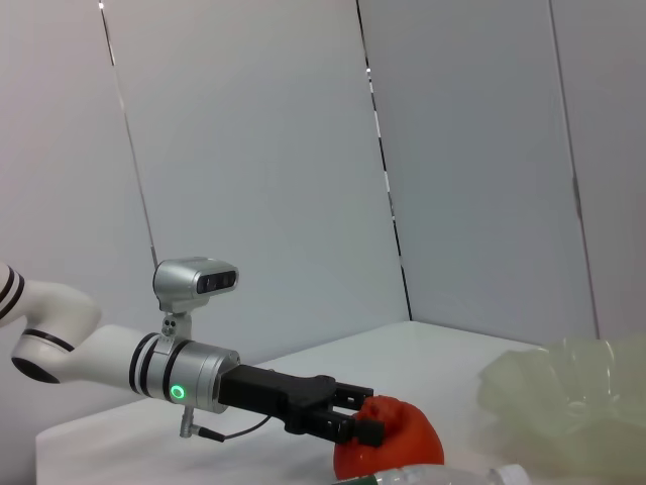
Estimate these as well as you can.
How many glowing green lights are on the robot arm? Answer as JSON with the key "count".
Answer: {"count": 1}
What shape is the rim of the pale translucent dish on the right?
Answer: The rim is wavy and scalloped.
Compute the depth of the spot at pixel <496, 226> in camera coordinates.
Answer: Approximately 81.8 centimeters
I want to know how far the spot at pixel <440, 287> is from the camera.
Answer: Approximately 96.8 centimeters
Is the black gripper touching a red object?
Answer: Yes, it is.
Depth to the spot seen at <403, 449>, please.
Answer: Approximately 45.7 centimeters
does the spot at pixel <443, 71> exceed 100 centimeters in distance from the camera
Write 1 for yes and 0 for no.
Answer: 0
